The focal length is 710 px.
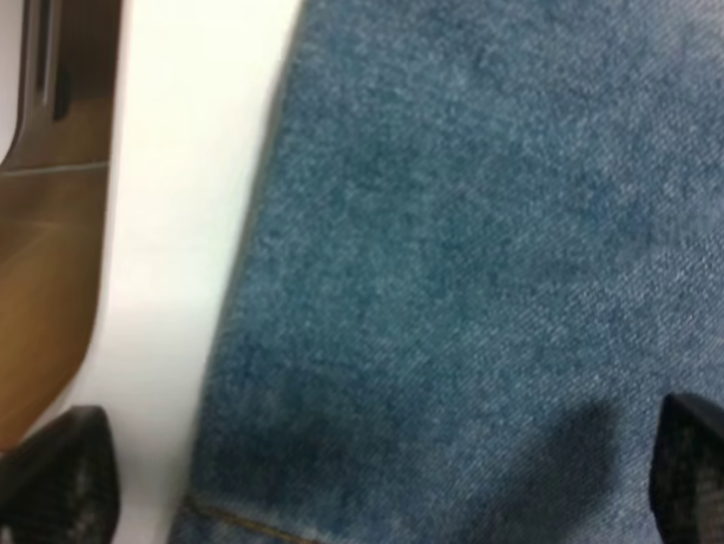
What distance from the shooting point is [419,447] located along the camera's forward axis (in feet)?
0.427

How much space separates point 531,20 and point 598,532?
0.098 m

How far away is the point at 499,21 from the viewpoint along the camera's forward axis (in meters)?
0.110

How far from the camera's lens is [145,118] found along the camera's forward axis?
106 millimetres

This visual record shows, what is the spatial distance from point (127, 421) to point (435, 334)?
5.4 cm

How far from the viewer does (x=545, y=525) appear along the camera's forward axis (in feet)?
0.460

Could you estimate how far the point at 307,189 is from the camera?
113 mm

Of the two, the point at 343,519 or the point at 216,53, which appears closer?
the point at 216,53

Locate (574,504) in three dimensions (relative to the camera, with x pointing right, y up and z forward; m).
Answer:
(0.041, -0.045, 0.140)

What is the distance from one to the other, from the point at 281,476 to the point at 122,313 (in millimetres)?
40

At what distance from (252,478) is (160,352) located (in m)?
0.028

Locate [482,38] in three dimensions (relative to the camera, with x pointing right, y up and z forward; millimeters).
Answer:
(19, 36, 111)

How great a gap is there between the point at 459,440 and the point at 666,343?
42mm

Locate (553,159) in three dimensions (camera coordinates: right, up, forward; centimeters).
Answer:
(3.2, 1.9, 11.8)

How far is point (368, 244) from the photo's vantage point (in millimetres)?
118

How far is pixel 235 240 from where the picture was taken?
0.114 meters

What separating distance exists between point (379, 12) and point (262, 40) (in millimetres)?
18

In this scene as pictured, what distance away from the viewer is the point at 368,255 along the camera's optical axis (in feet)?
0.387

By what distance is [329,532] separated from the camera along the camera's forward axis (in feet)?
0.428
